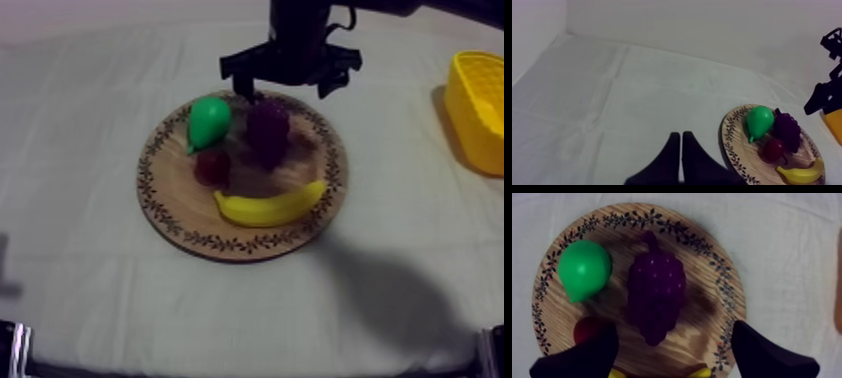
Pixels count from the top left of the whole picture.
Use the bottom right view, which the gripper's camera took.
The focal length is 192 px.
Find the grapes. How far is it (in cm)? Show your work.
Position in the image: (656, 294)
Edges: (628, 279), (683, 301)
Apparent size = √((683 - 628)² + (301 - 279)²) = 59 px
Actual size ≈ 6.3 cm
Depth = focal length · actual size / apparent size = 192 · 6.3 / 59 = 20.5 cm
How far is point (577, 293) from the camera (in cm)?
19.0
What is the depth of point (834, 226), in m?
0.255
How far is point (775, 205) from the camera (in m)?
0.244
